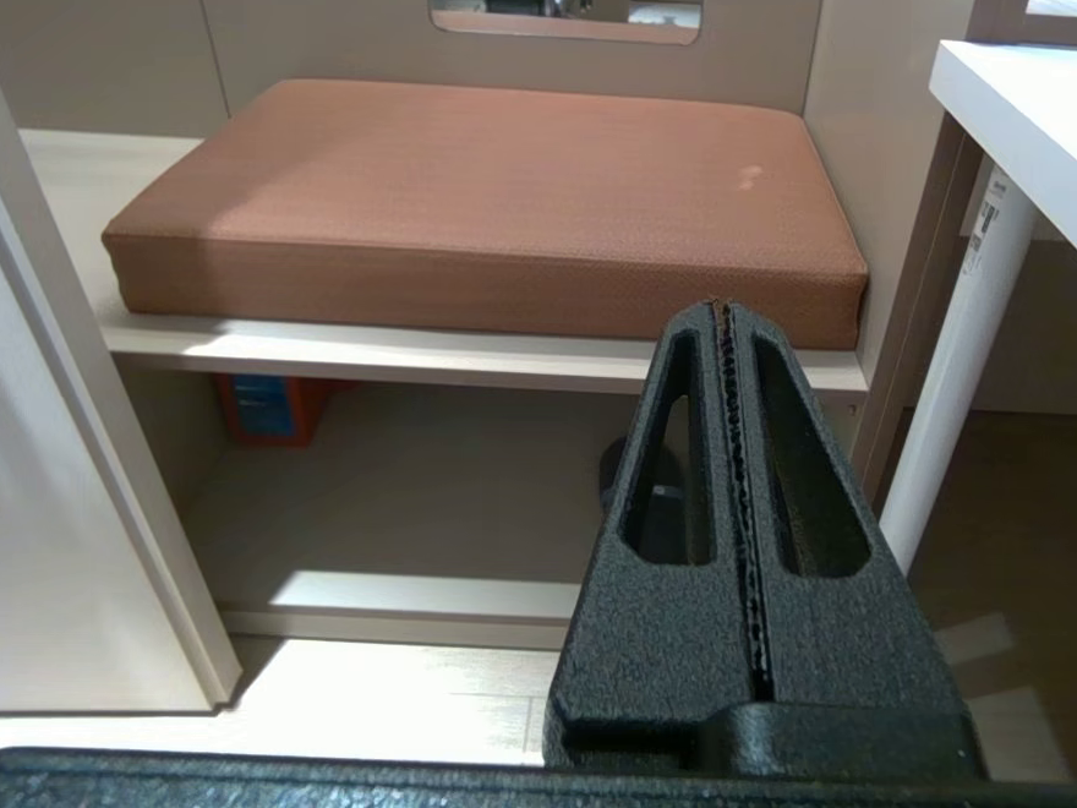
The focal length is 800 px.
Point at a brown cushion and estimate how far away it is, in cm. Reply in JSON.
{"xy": [492, 203], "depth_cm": 74.3}
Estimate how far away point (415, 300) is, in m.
0.708
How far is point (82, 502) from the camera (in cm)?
67.0
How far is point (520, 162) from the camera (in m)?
0.827
